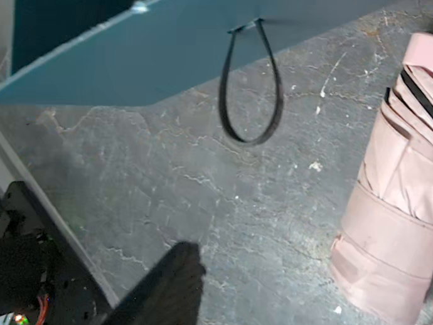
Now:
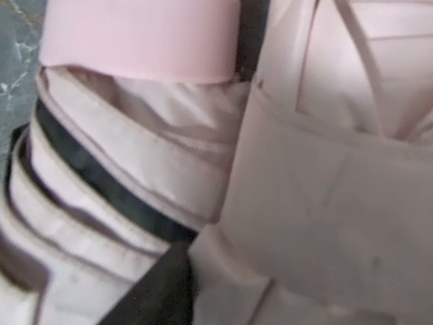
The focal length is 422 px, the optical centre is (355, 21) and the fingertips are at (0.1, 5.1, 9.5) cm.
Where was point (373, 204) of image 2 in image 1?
out of view
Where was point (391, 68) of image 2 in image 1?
out of view
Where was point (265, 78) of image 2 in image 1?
out of view
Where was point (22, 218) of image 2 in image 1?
[399, 115]
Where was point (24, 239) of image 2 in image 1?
[400, 122]
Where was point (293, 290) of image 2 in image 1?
out of view
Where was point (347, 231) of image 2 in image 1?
out of view
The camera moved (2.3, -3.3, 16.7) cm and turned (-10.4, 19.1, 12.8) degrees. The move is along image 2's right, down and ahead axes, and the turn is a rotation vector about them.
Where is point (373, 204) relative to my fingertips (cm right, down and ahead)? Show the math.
In image 1: out of view, so can't triangulate
Depth ≈ 7.7 cm
Right of the camera ≈ 0.3 cm
Down from the camera ≈ 3.1 cm
From the fingertips = (right, down, depth) − fingertips = (0.3, 3.1, 7.7) − (0.1, 5.1, 9.5) = (0.2, -2.0, -1.8) cm
Between the fingers? no
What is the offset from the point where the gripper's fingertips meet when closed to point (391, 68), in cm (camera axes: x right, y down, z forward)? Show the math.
In image 1: out of view, so can't triangulate
Depth ≈ 8.1 cm
Right of the camera = (x − centre x) × depth ÷ focal length = (391 − 355) × 8.1 ÷ 422 = 0.7 cm
Down from the camera = (y − centre y) × depth ÷ focal length = (68 − 21) × 8.1 ÷ 422 = 0.9 cm
From the fingertips = (right, down, depth) − fingertips = (0.7, 0.9, 8.1) − (0.1, 5.1, 9.5) = (0.6, -4.2, -1.4) cm
Between the fingers? no
